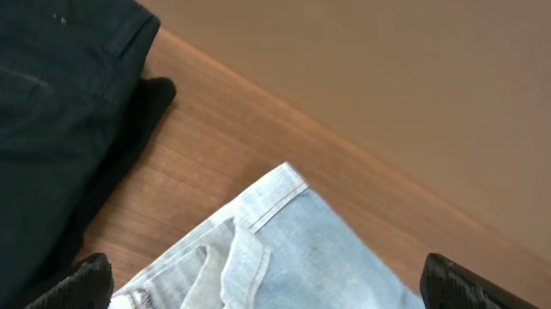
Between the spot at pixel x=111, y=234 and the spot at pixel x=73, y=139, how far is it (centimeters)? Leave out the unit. 7.0
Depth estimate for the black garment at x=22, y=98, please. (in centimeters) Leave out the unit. 19.2
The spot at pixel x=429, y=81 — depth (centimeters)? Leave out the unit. 33.6
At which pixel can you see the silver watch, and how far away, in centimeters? not in view
